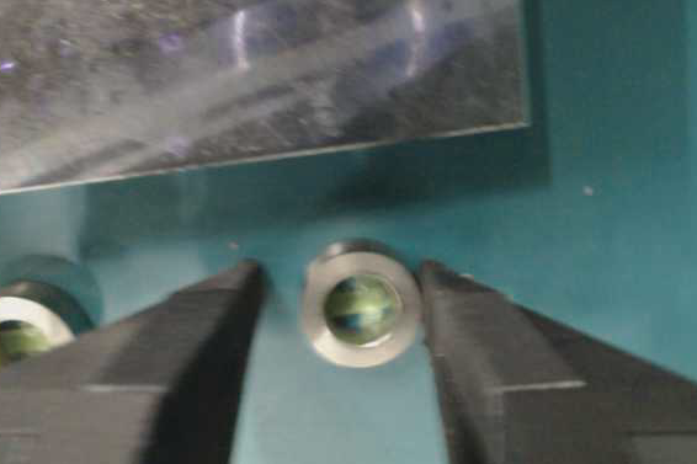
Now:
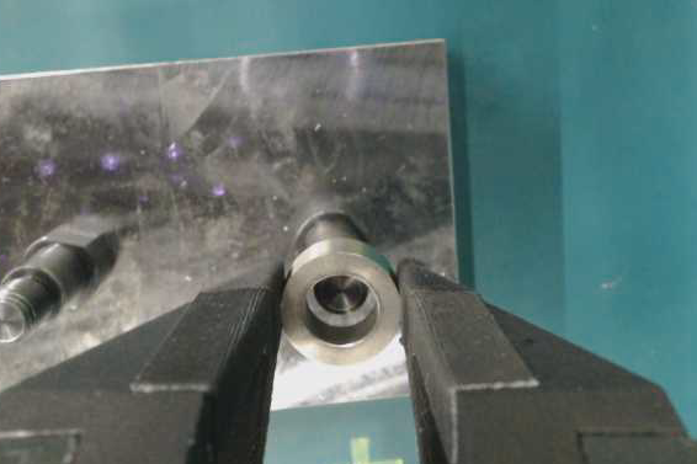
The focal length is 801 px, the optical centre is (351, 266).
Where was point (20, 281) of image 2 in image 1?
out of view
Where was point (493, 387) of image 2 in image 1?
on the gripper
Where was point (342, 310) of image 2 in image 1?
moved
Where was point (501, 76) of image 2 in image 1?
out of view
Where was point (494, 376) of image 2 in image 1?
on the gripper
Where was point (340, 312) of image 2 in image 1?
moved
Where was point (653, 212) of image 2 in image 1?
out of view
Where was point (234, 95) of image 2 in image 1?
out of view
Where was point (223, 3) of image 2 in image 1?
out of view
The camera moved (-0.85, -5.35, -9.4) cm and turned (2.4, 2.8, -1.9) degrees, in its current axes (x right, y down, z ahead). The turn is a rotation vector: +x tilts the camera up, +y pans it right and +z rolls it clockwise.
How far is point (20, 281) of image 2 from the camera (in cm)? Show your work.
In image 1: out of view, so can't triangulate
Depth ≈ 17.2 cm
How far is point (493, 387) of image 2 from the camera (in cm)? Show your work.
In image 1: it moves with the camera, so can't triangulate
Depth ≈ 9.1 cm
